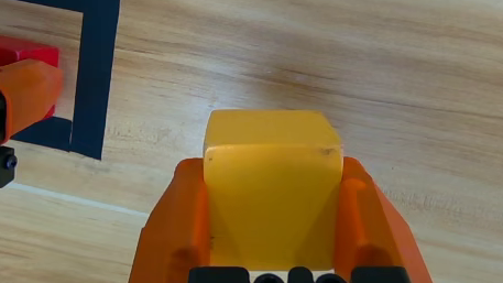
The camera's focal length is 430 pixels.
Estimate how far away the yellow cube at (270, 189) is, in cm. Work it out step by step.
Actual size: about 3.9 cm
Opposite edges: (208, 189), (337, 189)
Apparent size = 337 - 208 = 129 px
Depth = focal length * actual size / apparent size = 430 * 3.9 / 129 = 13.0 cm
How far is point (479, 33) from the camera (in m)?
0.222
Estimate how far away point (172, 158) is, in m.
0.255
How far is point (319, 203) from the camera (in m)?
0.132
